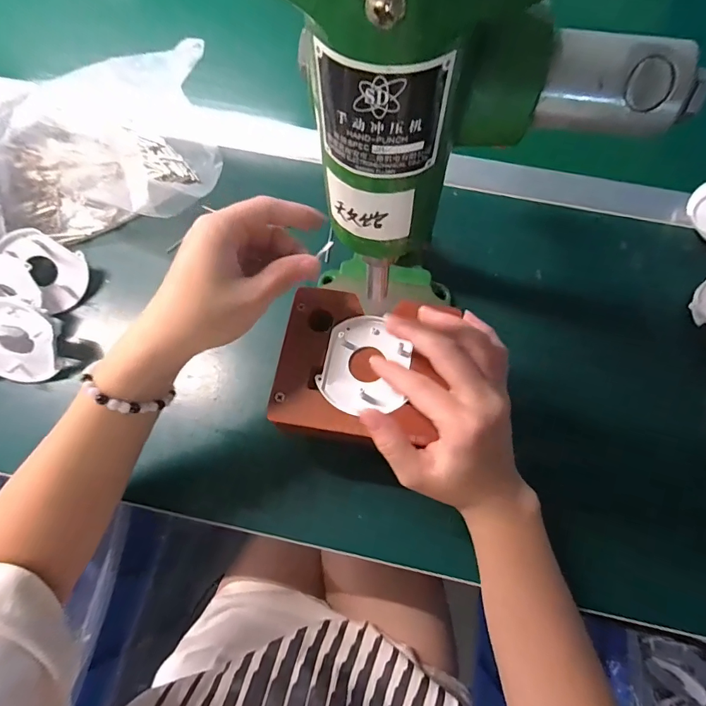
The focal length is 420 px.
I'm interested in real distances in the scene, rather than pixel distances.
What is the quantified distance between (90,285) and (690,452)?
0.527 m

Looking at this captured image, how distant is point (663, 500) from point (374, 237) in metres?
0.352

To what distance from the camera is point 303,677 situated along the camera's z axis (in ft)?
1.172

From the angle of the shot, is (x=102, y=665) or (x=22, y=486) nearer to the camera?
(x=22, y=486)

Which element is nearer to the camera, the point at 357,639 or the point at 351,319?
the point at 351,319

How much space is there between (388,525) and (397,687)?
17.8 centimetres

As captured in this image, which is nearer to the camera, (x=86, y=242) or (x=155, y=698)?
(x=155, y=698)

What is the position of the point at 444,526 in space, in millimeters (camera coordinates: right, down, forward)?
(66, 126, 299)

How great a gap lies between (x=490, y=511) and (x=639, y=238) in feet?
1.057

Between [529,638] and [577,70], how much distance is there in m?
0.302

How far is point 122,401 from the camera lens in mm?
235

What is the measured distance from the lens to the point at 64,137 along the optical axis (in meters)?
0.424

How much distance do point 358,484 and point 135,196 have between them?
11.49 inches

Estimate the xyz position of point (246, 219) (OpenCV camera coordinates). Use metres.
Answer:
(-0.059, -0.074, 0.239)

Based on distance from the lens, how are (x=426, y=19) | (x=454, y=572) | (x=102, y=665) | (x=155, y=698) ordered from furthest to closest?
(x=102, y=665) → (x=155, y=698) → (x=454, y=572) → (x=426, y=19)

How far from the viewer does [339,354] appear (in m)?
0.289

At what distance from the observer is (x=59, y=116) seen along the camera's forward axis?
41.5cm

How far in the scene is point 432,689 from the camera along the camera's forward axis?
0.366m

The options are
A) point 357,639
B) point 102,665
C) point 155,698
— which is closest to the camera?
point 155,698

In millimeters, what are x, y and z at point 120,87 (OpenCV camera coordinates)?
(-225, -256, 427)

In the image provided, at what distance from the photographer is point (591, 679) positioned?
0.254 m

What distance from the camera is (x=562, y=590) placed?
10.34 inches

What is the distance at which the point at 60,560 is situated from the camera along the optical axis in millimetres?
268
